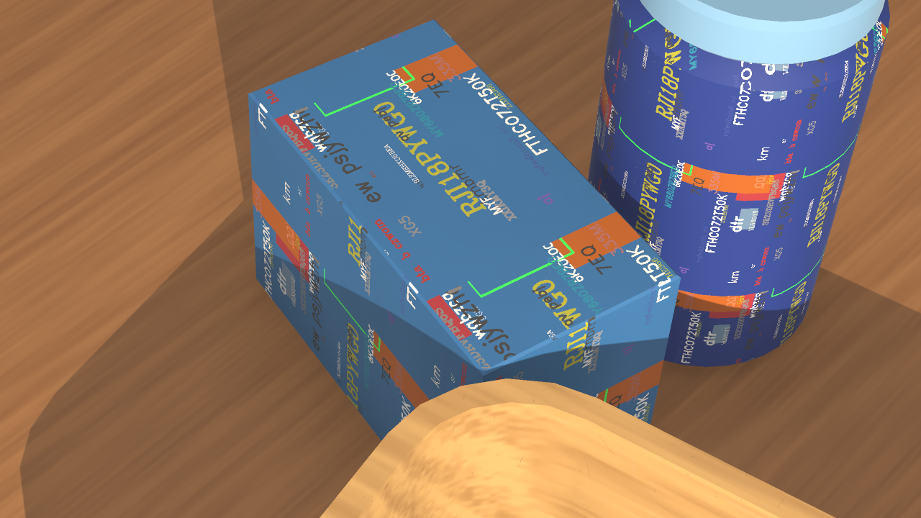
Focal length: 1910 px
Give me the depth of pixel 845,438.
=> Depth: 585 mm.
Pixel 678,281 is how far from the camera?
=> 516 mm.
Please report the distance between the lens and the box at 445,237.
=> Depth: 519 mm.
camera to pixel 165,370 distance pls
=> Maybe 589 mm.
Say which is nearer to the lens: pixel 832,155 or pixel 848,179.
=> Pixel 832,155.
If I'm looking through this camera, how far away is pixel 463,223?
=> Its depth is about 523 mm.
Along the viewing direction, how far away is pixel 227,261?
=> About 620 mm from the camera.
